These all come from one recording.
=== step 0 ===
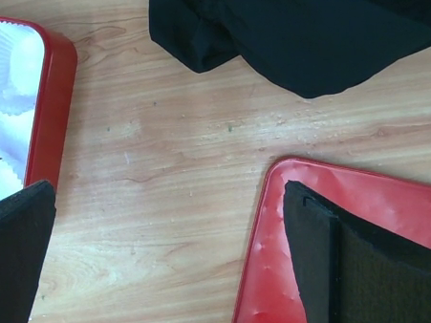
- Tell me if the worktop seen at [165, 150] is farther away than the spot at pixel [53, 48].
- yes
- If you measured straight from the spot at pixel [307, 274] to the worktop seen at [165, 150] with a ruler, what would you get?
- 9.4 inches
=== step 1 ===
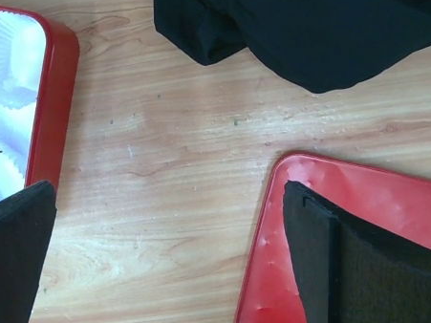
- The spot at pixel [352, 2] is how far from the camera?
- 9.9 inches
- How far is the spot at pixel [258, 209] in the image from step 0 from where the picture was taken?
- 13.9 inches
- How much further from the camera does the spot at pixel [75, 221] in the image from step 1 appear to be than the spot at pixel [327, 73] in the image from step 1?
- 2.7 inches
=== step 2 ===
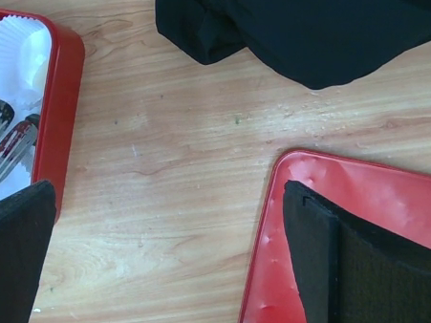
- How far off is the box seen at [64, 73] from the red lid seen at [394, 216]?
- 11.4 inches
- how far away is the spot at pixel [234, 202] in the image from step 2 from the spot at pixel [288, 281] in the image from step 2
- 3.2 inches
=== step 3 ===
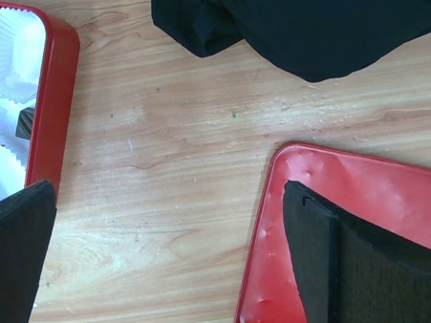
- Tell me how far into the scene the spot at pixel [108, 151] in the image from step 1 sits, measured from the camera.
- 13.5 inches
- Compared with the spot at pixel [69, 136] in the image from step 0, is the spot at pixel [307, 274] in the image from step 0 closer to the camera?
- yes
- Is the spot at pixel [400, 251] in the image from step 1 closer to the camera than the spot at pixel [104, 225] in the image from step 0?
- yes
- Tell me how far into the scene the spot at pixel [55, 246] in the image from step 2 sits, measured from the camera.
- 14.4 inches
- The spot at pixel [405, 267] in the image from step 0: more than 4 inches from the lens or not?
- no
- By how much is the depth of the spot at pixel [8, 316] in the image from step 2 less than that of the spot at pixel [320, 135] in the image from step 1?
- 9.2 inches
